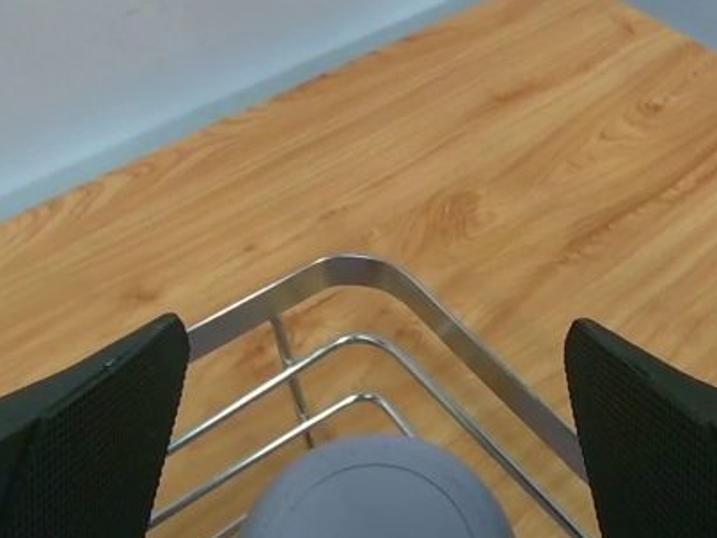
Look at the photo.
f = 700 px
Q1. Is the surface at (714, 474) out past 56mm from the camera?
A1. Yes

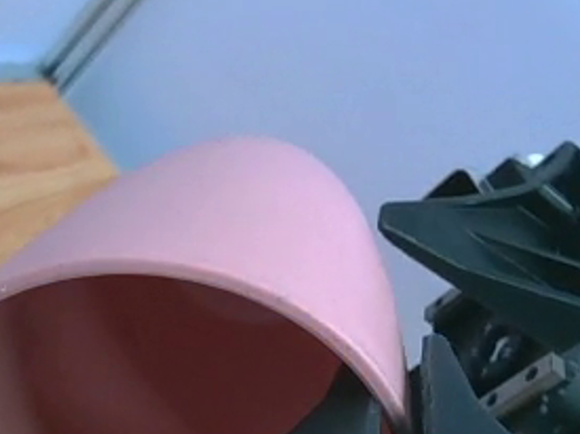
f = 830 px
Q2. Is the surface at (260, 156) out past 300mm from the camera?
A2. No

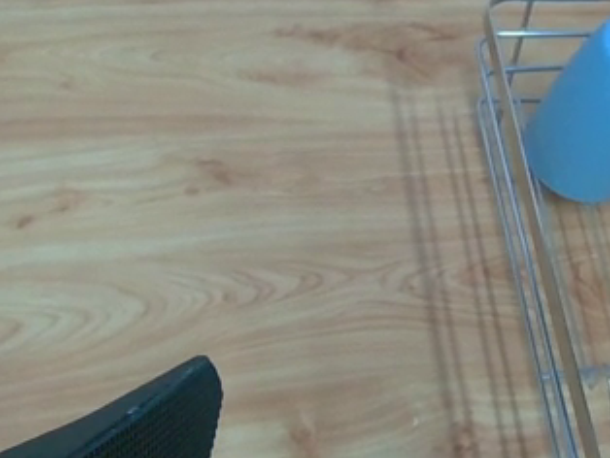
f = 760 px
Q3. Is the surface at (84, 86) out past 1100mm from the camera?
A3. No

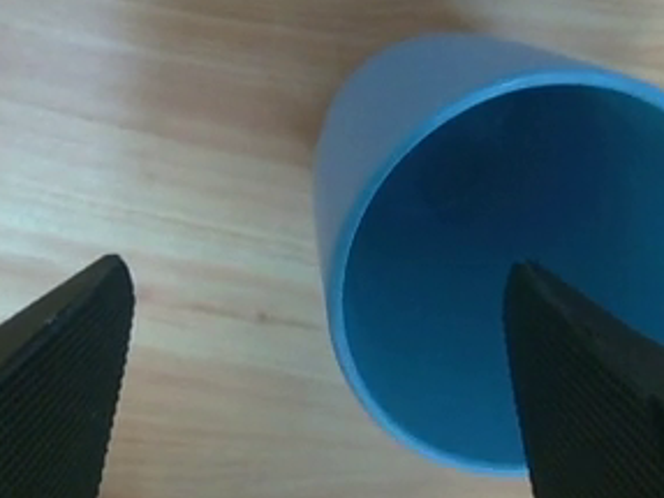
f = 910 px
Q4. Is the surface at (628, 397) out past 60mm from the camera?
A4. Yes

